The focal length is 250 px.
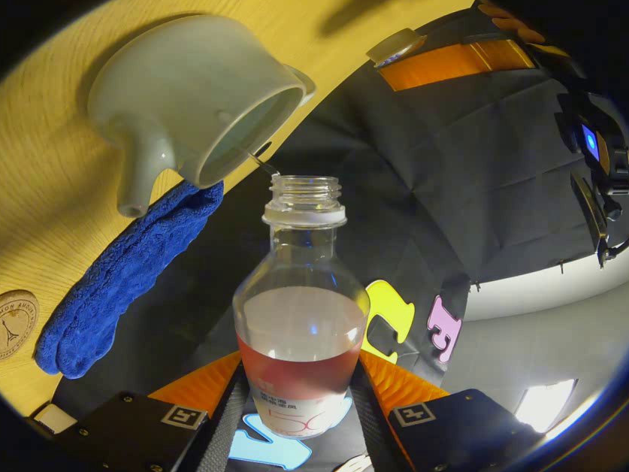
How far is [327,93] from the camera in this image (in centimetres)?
53.8

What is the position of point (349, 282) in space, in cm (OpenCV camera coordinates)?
(1.4, 2.1, 9.3)

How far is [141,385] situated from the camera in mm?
284

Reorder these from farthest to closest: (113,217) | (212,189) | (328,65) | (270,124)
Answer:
(328,65) → (212,189) → (113,217) → (270,124)

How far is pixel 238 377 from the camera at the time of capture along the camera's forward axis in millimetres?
92

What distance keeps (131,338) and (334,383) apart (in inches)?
17.55

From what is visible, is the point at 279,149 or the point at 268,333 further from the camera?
the point at 279,149

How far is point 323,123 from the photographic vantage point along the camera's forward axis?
562 mm

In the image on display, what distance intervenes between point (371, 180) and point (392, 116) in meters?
0.24

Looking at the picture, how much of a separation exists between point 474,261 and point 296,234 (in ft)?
3.51

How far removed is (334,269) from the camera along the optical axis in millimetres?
92

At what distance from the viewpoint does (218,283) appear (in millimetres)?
467

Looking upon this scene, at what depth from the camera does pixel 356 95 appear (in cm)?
56.6

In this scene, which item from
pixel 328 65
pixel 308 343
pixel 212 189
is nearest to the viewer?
pixel 308 343

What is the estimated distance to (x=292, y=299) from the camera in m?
0.08

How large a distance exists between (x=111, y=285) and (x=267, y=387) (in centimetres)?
20.0

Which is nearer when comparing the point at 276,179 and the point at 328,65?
the point at 276,179

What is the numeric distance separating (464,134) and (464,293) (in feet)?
2.49

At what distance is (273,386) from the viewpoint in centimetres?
8.3

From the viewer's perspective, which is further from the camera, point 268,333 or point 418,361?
point 418,361

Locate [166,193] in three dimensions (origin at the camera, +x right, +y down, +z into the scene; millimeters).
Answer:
(-162, -56, 226)

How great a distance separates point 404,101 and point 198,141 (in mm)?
766

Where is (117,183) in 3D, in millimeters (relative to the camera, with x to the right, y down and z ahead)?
(-140, -46, 126)
